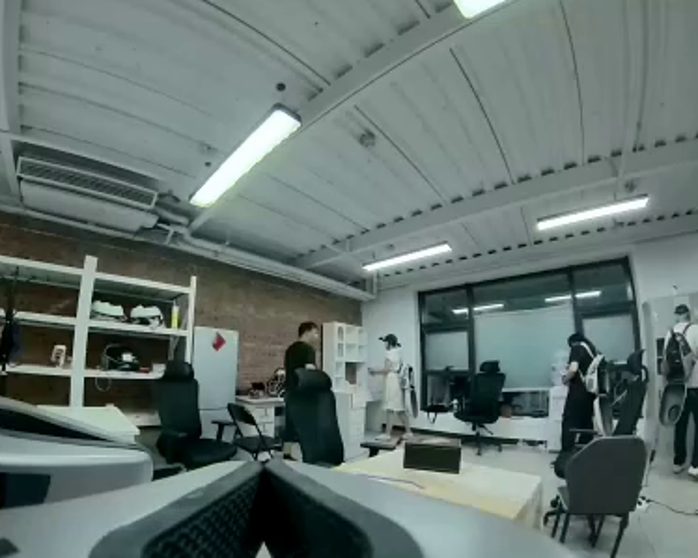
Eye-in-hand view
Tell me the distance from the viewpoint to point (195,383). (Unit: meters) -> It's 2.278 meters away.
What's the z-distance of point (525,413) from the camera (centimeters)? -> Maybe 403.5 centimeters.
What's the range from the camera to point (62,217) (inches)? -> It's roughly 78.7 inches from the lens.
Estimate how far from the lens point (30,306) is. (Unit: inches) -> Somewhere near 64.9 inches.
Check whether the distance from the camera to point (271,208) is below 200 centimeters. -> no
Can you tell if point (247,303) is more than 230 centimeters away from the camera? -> yes
